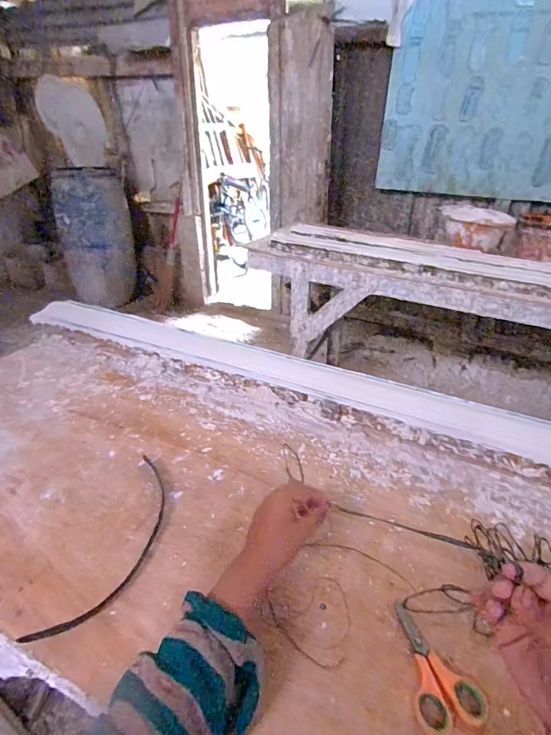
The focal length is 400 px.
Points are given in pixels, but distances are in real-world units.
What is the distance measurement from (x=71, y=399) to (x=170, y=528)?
36.8 centimetres

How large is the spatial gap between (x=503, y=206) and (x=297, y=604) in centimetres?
231.4

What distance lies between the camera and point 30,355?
0.865m

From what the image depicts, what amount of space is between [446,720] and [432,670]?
1.50 inches

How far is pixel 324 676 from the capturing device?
1.290 feet

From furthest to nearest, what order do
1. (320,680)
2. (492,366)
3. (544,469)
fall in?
(492,366) > (544,469) > (320,680)

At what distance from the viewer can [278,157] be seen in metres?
2.408

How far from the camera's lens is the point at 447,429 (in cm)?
64.8

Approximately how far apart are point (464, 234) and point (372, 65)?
127.2cm

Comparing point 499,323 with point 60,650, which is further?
point 499,323

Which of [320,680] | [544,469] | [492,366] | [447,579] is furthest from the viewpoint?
[492,366]

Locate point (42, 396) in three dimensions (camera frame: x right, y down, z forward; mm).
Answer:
(-436, 55, 757)

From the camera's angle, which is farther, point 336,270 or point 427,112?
point 427,112

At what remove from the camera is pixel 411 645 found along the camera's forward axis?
415 mm

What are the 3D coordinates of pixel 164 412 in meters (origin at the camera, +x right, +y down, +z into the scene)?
(-0.201, 0.082, 0.733)

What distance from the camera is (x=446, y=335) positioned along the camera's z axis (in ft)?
7.996

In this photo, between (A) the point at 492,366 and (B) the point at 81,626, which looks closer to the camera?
(B) the point at 81,626

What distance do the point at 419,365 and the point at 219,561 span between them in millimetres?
2192

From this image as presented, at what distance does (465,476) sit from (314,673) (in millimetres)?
355

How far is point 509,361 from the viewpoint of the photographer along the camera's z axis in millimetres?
2346

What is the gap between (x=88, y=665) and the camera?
0.397 m

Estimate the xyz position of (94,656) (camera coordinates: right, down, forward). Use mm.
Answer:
(-181, 288, 402)

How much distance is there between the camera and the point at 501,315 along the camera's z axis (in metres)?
1.369
